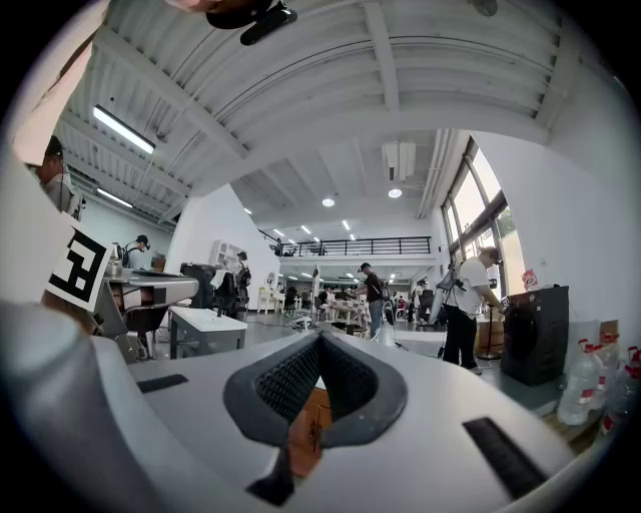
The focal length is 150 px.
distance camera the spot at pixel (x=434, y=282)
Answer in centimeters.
511.5 centimeters.
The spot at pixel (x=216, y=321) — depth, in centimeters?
104.7 centimeters.
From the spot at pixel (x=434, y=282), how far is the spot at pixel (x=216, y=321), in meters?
6.637 meters.
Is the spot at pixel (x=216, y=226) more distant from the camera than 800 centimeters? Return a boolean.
False
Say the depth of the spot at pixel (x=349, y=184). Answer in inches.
254.8 inches.
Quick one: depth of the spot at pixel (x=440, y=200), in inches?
180.5 inches.
